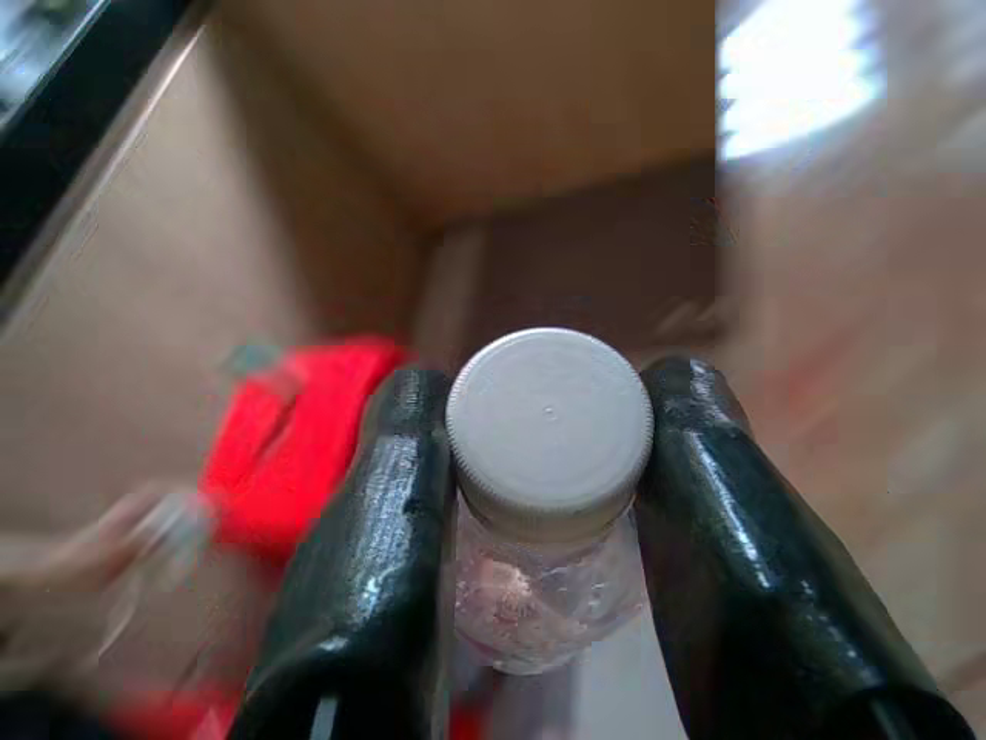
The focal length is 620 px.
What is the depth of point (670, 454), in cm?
7.6
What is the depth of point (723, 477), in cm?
6.7
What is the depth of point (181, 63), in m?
1.01
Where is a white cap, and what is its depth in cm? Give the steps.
Location: (549, 420)
Edges: (550, 329), (550, 540)
Span in pixels = 540 - 329 = 211 px
Physical span ≈ 3.0 cm
Distance from the camera = focal length · physical span / span in pixels = 620 · 3.0 / 211 = 8.8 cm
